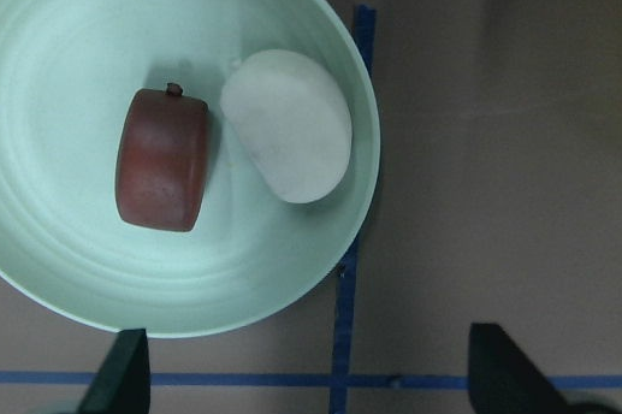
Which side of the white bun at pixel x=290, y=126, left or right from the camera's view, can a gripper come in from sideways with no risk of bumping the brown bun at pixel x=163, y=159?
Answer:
right
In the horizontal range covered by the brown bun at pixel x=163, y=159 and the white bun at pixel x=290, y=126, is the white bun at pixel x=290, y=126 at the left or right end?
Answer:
right
